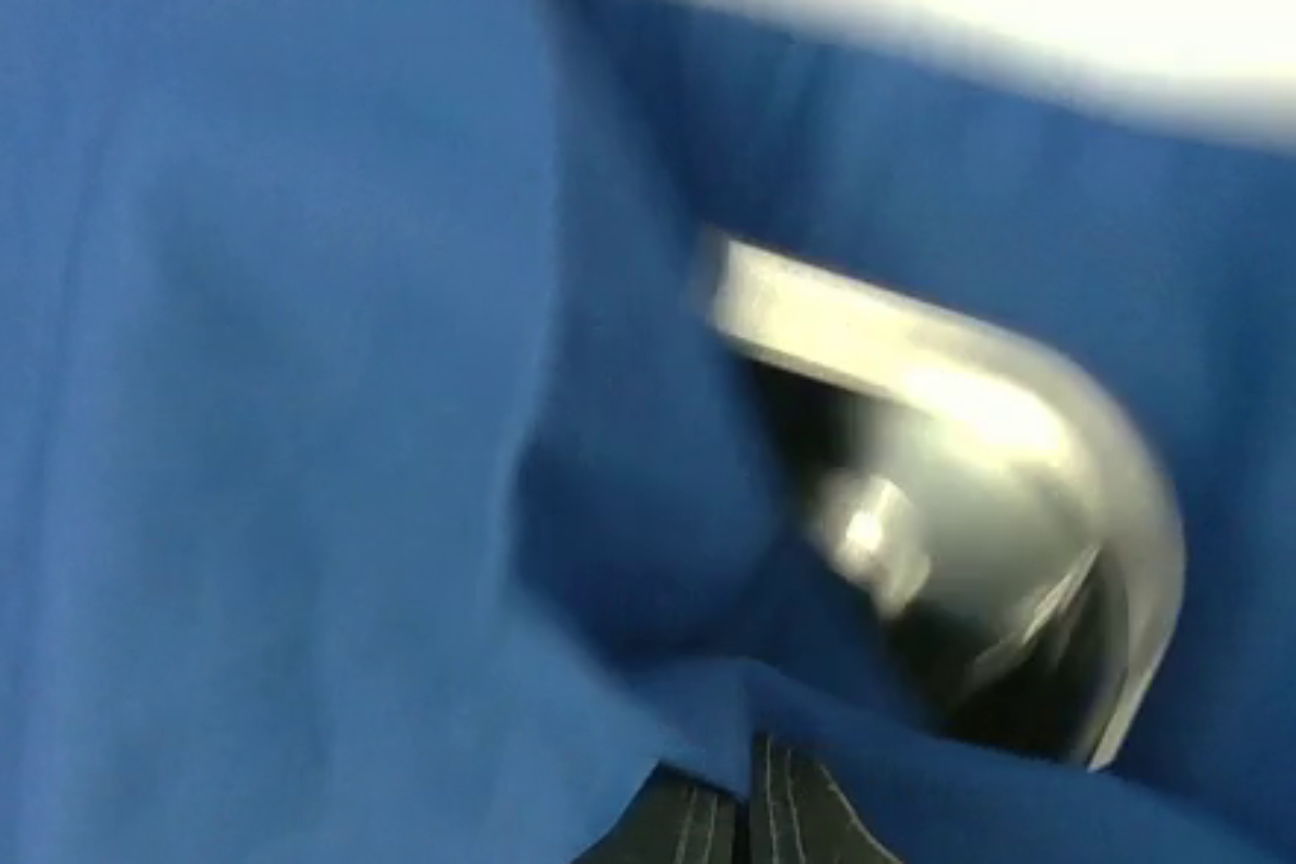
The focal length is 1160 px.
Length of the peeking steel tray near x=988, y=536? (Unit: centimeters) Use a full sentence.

The real-world length of the peeking steel tray near x=988, y=536 comes to approximately 8.1 centimeters.

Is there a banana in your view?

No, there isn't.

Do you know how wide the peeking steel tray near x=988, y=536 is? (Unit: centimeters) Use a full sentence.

The peeking steel tray near x=988, y=536 measures 4.8 centimeters across.

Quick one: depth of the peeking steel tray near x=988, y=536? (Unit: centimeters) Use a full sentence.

The camera's distance to the peeking steel tray near x=988, y=536 comes out to 17.3 centimeters.

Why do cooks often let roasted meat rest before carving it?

Resting helps the meat keep more of its juices when it is cut.

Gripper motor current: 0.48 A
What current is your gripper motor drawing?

0.48 A

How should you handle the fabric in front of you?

Pinch a fold and lift gently.

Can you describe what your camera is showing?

A shiny metal object with a rounded rim is partly covered by blue cloth, with dark gripper tips at the bottom edge and a bright white area at the top right.

